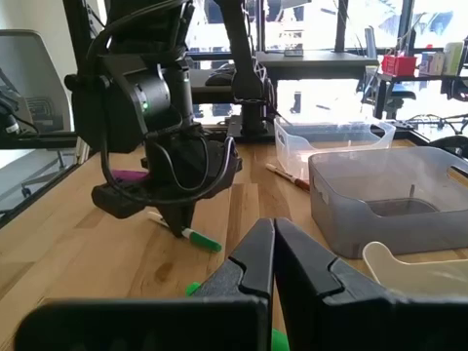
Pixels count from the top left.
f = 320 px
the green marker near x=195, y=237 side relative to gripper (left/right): Left
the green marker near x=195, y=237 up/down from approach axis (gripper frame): Down 15.5 centimeters
